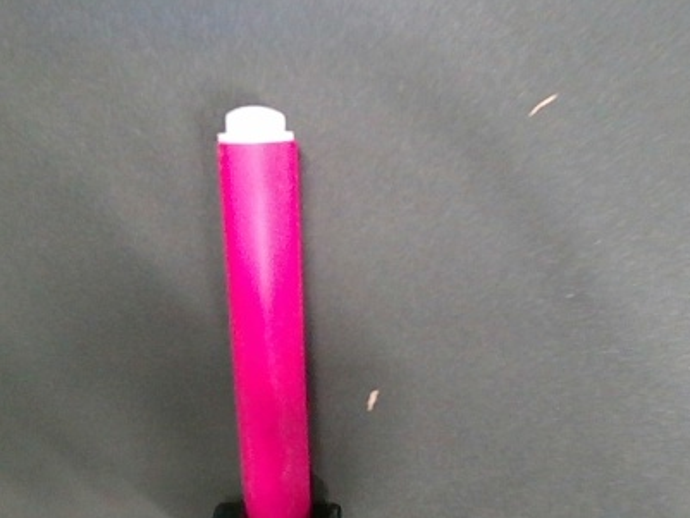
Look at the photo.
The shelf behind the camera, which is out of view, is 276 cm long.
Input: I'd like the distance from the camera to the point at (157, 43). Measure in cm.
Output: 13.6 cm.
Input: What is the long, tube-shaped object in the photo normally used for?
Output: It is normally used for writing or drawing.
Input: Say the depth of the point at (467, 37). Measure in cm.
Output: 13.2 cm.
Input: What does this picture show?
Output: A bright pink marker with a white end is seen against a plain dark grey surface.
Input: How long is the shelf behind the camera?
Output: The shelf is 276 cm long.
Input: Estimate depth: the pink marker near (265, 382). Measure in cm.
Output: 13.4 cm.
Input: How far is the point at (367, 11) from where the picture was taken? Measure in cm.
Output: 13.2 cm.
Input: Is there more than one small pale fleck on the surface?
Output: Yes, more than one.
